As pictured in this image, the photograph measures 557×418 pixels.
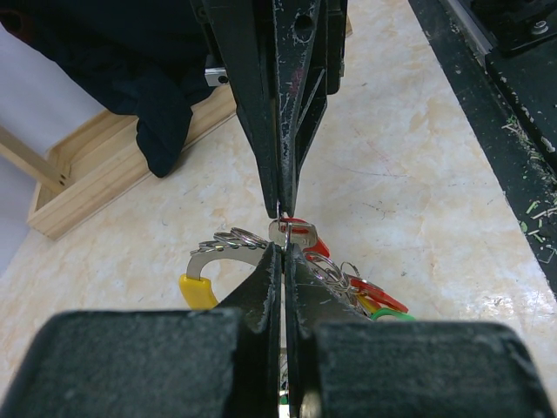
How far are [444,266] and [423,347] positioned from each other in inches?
9.52

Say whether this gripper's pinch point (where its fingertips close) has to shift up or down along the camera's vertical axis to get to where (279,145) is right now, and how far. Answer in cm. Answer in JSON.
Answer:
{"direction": "up", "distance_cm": 4.7}

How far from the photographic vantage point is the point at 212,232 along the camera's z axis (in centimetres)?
38.4

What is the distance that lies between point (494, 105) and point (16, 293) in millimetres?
667

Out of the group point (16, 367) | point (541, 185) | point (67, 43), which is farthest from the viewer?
point (67, 43)

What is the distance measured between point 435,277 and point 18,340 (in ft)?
1.620

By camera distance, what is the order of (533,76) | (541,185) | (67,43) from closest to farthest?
1. (541,185)
2. (533,76)
3. (67,43)

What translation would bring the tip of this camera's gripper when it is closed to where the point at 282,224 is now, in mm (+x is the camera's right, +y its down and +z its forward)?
(-1, -12, 13)

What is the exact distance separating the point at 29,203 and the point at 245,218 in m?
0.500

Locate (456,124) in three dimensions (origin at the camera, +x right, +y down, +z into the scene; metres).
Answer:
(0.165, -0.080, 0.321)

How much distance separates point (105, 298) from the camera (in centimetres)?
39.8

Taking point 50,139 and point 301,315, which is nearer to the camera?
point 301,315

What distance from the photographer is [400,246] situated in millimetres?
273

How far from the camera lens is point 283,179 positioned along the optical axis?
0.501 ft

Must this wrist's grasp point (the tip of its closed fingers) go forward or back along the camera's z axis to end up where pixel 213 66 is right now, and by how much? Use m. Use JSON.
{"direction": "forward", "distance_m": 0.046}

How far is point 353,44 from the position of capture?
1.613 feet

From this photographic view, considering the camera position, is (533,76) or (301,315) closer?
(301,315)

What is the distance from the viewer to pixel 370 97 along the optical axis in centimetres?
40.3

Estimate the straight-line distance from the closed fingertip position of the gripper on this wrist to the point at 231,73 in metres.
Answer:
0.079

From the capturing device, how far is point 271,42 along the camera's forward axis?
0.459ft

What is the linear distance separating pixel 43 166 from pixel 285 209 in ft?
1.919

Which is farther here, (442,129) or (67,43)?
(67,43)

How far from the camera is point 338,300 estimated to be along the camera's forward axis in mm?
90

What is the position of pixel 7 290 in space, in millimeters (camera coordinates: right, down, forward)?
(-420, 123, 512)

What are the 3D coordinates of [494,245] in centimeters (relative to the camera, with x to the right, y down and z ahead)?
(15.2, 2.5, 24.1)

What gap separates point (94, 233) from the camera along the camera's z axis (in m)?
0.499

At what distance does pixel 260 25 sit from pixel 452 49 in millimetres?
375
